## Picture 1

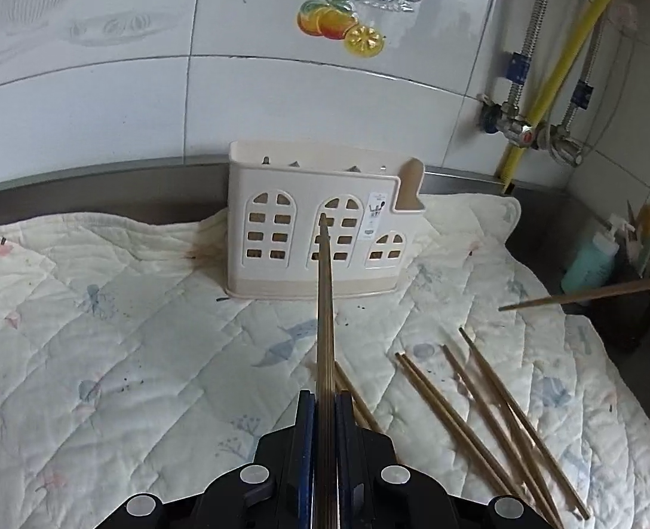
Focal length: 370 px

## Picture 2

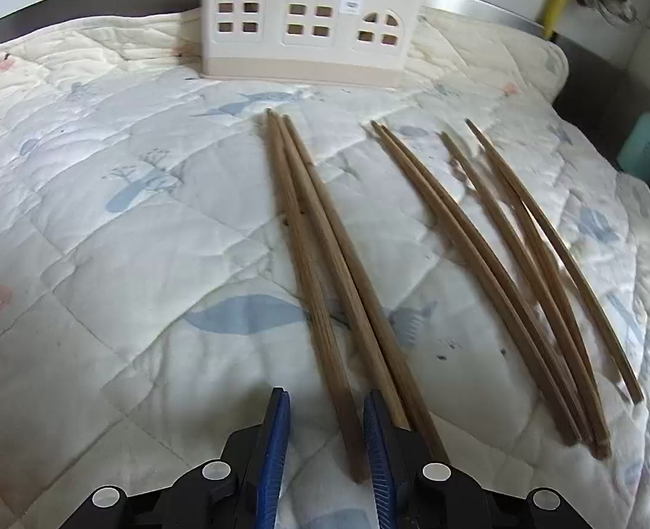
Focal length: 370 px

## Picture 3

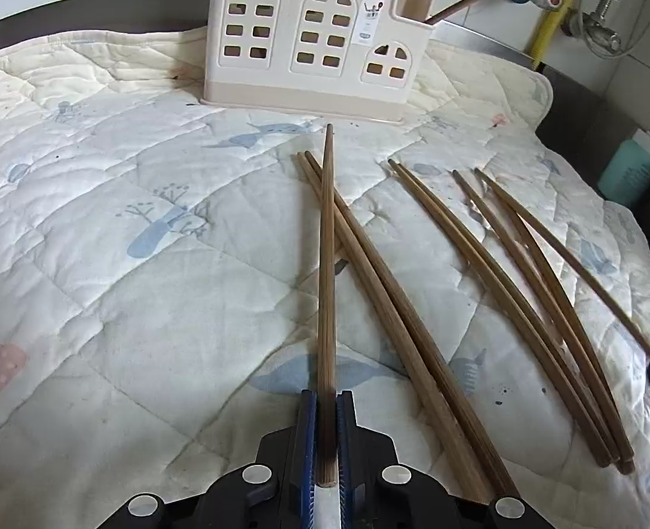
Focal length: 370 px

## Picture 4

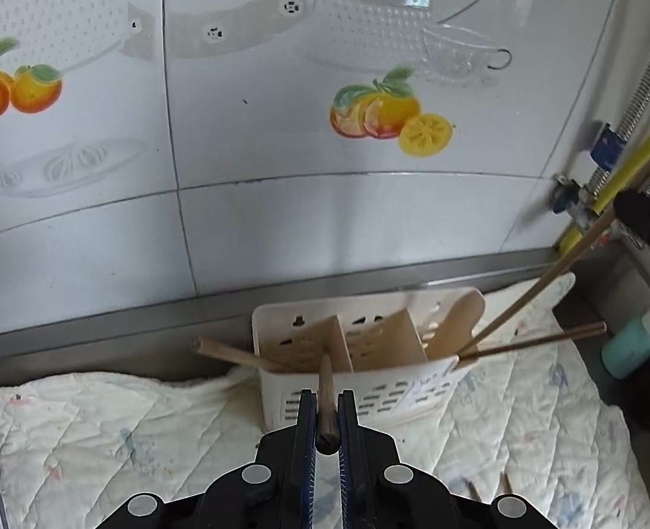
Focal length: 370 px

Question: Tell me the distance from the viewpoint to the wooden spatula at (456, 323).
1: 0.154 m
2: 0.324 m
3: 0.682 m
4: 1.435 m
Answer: 2

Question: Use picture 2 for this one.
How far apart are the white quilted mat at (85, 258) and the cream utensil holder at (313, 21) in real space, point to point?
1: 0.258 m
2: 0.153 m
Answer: 1

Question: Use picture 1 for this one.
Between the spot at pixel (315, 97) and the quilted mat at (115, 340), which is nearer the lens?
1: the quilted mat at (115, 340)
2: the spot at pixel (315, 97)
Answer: 1

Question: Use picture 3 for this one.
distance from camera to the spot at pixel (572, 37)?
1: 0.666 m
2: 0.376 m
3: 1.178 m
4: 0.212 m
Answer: 2

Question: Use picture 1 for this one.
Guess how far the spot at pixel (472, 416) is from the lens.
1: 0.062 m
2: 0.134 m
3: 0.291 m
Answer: 3

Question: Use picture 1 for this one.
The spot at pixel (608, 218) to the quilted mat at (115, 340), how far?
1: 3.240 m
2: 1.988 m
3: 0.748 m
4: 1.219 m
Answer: 3

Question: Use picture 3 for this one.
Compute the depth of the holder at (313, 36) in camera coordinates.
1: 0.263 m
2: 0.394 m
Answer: 1

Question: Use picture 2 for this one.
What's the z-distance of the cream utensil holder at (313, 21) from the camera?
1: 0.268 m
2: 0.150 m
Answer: 1

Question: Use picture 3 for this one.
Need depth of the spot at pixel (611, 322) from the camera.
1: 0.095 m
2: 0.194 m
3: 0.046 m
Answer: 2

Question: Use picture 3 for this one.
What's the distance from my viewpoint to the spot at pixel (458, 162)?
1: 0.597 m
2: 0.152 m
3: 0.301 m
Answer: 3

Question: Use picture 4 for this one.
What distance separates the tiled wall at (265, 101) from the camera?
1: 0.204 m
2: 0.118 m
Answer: 1

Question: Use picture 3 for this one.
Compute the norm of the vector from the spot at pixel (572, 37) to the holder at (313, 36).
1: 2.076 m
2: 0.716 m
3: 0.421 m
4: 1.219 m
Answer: 3

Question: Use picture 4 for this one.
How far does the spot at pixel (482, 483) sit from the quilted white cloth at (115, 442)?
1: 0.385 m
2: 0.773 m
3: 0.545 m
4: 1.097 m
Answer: 1

